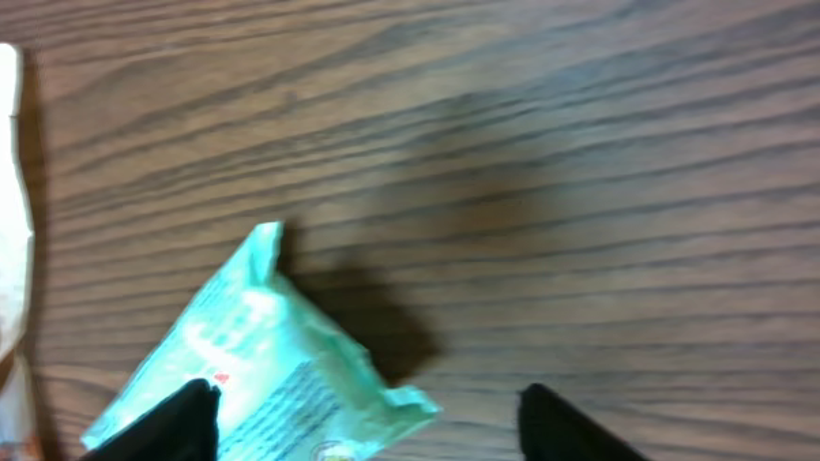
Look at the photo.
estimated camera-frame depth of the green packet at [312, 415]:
128 mm
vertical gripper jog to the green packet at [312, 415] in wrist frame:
28 mm down
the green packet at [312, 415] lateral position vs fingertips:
20 mm left
